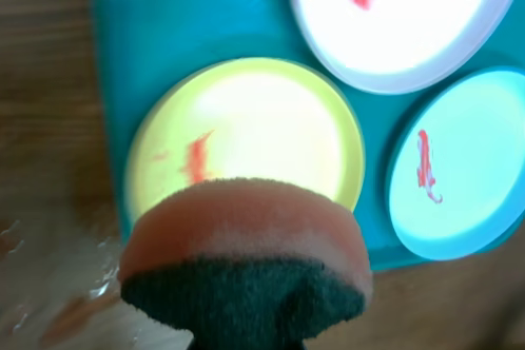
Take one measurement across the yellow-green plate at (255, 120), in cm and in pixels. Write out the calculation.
Physical size ~ 17.9 cm
Edges: (134, 141), (359, 131)
Apparent size = sqrt((359 - 134)**2 + (141 - 131)**2) = 225 px
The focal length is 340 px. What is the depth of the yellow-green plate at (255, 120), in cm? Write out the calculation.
Depth = focal length * physical size / apparent size = 340 * 17.9 / 225 = 27.0 cm
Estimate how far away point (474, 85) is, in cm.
30.6
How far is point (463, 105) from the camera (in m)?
0.317
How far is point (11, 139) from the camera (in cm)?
23.0
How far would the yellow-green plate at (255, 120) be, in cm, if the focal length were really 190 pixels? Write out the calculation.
Depth = focal length * physical size / apparent size = 190 * 17.9 / 225 = 15.1 cm
